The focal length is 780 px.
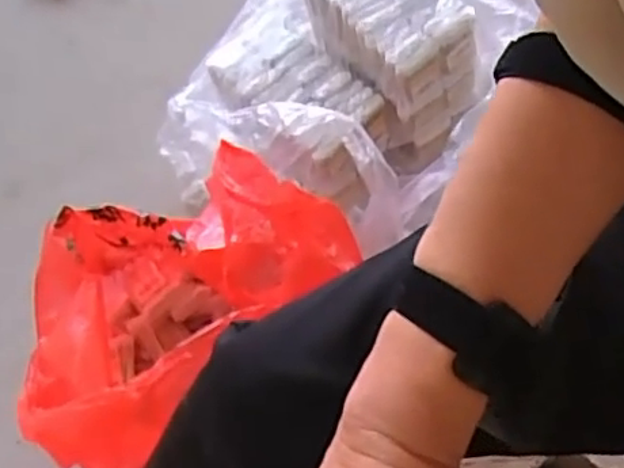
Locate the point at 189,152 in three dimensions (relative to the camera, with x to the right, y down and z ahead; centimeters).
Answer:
(-15.2, -10.2, 98.7)

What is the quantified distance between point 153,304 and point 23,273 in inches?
8.94

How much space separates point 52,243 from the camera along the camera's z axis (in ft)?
2.77

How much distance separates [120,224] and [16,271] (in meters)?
0.23

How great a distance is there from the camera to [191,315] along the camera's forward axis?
2.978 ft

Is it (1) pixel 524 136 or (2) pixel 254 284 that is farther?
(2) pixel 254 284

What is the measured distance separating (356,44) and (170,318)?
378mm

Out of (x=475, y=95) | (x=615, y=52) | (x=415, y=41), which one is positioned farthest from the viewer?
(x=475, y=95)

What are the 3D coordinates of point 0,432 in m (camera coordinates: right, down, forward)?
(-0.354, 0.226, 0.934)

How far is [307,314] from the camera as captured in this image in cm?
47.0

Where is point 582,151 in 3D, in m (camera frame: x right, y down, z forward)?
(0.108, -0.033, 0.301)

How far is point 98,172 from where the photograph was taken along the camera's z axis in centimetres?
109.6

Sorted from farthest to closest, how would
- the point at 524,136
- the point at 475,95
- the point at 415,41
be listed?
the point at 475,95, the point at 415,41, the point at 524,136

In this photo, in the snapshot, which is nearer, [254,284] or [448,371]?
[448,371]

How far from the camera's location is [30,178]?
111.1 centimetres

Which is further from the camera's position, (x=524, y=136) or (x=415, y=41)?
(x=415, y=41)

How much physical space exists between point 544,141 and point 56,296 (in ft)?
2.09

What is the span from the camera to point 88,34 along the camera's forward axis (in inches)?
48.91

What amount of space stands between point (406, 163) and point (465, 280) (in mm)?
663

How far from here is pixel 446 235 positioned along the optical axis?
1.061ft

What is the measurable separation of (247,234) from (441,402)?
0.52 meters

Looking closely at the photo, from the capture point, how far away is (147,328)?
2.914 feet

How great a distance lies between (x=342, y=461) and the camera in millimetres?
325
